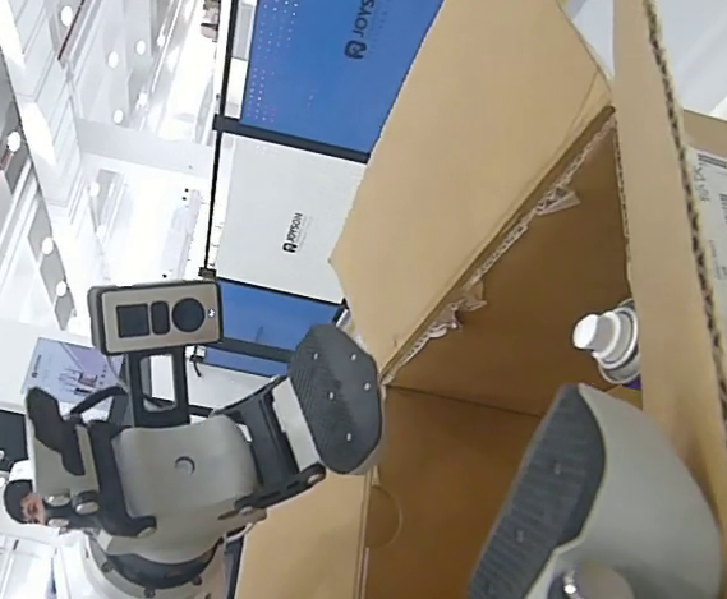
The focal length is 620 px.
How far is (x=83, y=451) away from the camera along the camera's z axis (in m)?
0.205

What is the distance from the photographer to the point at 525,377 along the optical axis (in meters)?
0.484

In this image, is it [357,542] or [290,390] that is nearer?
[290,390]

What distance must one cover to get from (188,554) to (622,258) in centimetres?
27.0

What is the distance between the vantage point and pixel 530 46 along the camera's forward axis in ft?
1.052

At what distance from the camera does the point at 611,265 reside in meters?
0.361

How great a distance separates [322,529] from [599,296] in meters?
0.257

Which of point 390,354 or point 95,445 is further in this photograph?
point 390,354

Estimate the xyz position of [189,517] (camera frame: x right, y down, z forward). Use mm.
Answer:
(-71, 91, 234)

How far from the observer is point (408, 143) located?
16.94 inches

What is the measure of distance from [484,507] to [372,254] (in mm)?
215

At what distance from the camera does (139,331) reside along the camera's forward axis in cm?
29.2

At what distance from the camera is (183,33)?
6.447 m

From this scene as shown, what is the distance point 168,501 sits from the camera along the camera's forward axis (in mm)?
227

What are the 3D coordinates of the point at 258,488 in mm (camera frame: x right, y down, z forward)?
(-44, 81, 246)

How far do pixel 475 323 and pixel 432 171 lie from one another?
4.12 inches

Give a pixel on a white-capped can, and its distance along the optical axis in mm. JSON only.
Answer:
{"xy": [602, 333], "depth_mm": 318}

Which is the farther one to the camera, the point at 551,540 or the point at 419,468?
the point at 419,468
